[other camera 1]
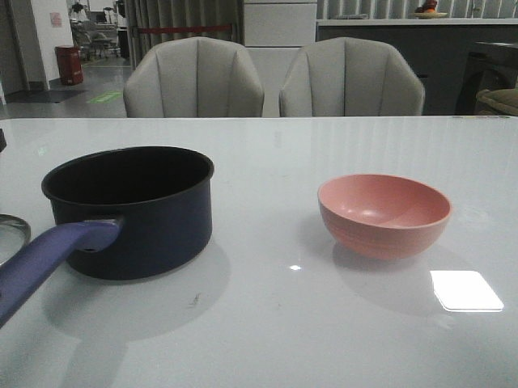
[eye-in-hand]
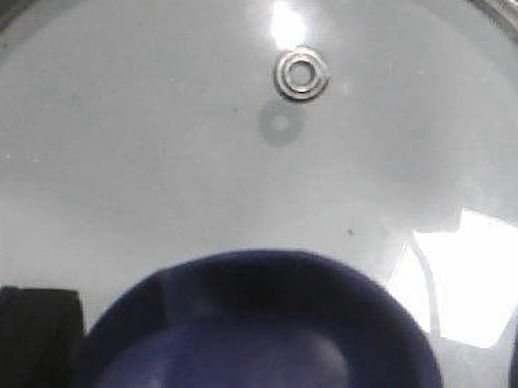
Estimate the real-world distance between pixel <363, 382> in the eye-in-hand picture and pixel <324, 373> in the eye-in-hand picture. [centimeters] Approx. 0.7 cm
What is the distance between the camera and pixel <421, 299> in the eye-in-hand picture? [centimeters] Approx. 16.6 cm
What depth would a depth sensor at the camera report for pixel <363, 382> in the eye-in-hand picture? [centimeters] Approx. 11.3 cm
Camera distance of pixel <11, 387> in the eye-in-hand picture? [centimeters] Approx. 8.3 cm
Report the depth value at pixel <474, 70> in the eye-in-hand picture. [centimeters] Approx. 14.8 cm
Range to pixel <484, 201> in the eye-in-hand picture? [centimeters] Approx. 15.8 cm
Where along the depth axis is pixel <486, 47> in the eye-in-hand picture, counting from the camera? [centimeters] Approx. 14.6 cm
